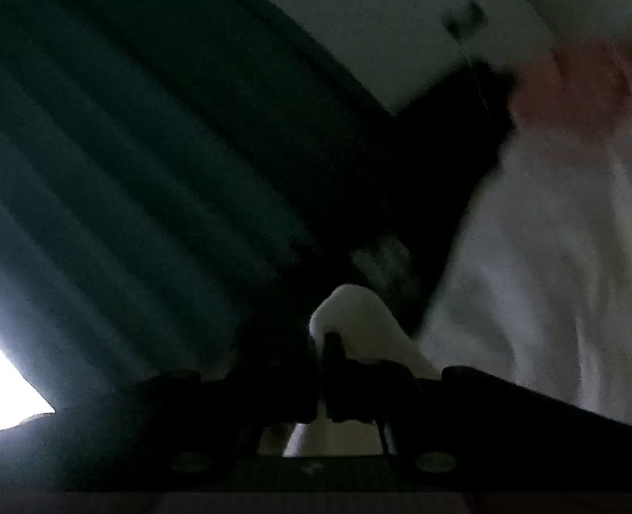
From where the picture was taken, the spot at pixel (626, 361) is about 22.3 cm away.
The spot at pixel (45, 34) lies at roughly 110.5 cm from the camera.
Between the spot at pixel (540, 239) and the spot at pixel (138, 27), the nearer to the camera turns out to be the spot at pixel (540, 239).
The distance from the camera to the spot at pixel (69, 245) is 119.6 cm.
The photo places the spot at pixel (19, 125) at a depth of 109.9 cm.
